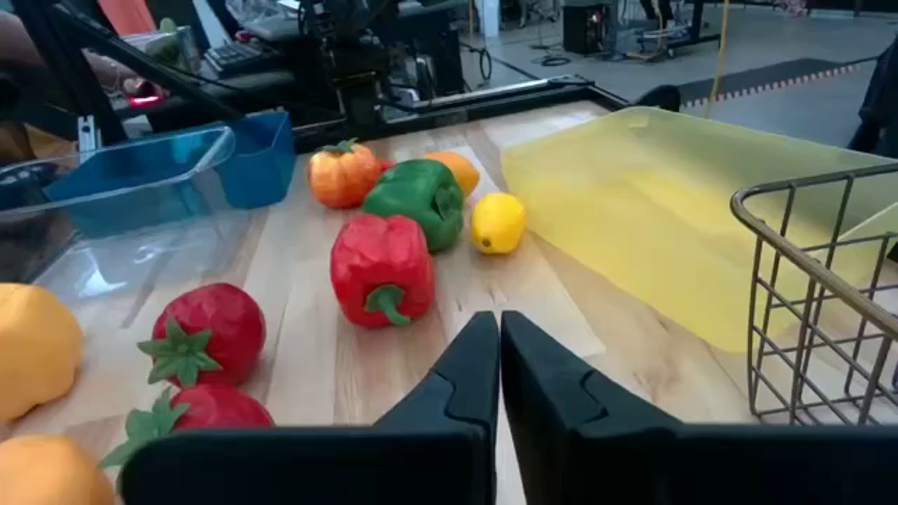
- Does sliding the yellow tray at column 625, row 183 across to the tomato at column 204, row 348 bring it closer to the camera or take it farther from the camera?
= closer
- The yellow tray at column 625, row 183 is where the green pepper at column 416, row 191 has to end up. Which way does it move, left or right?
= right
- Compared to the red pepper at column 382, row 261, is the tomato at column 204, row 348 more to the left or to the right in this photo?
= left
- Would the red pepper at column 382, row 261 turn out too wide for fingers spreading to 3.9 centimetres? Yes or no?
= Yes.
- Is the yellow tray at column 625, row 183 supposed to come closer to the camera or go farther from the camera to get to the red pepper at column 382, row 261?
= closer
